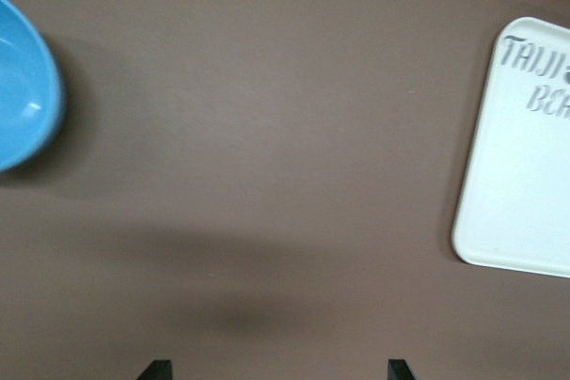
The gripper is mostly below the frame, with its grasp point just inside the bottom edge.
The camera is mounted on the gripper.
The arm's lateral step to align the jaws with the blue bowl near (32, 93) is 20.8 cm to the left.
Looking down the gripper's axis, the fingertips are behind the blue bowl by 14.0 cm.
